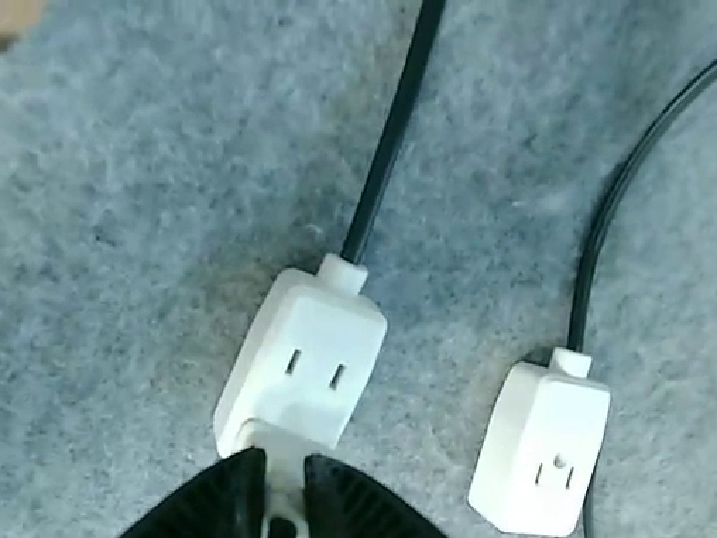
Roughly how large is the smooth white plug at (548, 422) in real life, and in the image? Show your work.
True span ≈ 5.6 cm
Edge pixels: (514, 533), (571, 351)
Span in the image = √((571 - 514)² + (533 - 351)²) = 191 px
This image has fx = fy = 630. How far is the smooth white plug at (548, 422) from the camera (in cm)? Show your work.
Distance from the camera = focal length · true span / span in the image = 630 · 5.6 / 191 = 18.5 cm
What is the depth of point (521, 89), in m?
0.163
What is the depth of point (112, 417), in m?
0.161
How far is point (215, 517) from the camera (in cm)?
10.6
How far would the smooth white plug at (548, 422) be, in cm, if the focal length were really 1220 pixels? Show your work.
Distance from the camera = focal length · true span / span in the image = 1220 · 5.6 / 191 = 35.8 cm
